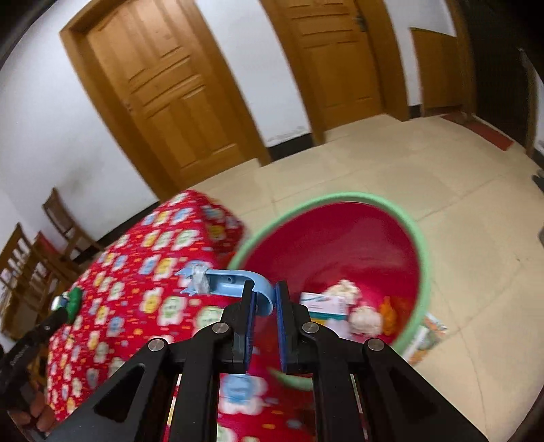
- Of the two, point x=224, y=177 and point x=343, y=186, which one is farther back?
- Point x=224, y=177, I'd say.
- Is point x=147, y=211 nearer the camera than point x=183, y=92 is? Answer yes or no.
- No.
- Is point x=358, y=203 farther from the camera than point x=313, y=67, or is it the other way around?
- Farther: point x=313, y=67
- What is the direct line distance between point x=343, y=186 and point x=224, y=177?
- roughly 0.97 m
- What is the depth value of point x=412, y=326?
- That's 0.13 m.
